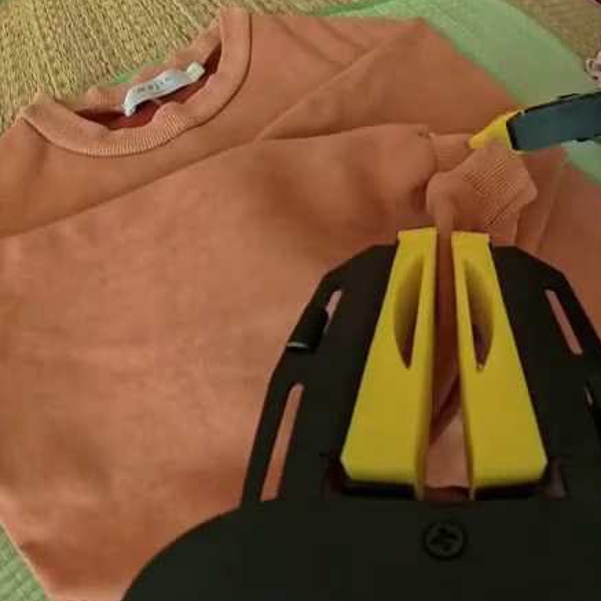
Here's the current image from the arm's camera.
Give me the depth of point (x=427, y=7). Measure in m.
It's roughly 0.543 metres from the lens.
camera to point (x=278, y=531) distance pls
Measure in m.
Its depth is about 0.058 metres.
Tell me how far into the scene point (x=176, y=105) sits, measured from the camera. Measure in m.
0.381 metres.
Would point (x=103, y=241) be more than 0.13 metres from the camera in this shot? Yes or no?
Yes
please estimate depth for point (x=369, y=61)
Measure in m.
That's 0.418 metres.
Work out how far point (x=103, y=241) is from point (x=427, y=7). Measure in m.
Best guess: 0.643 metres.
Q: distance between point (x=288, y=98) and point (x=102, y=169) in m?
I'd say 0.214 metres.
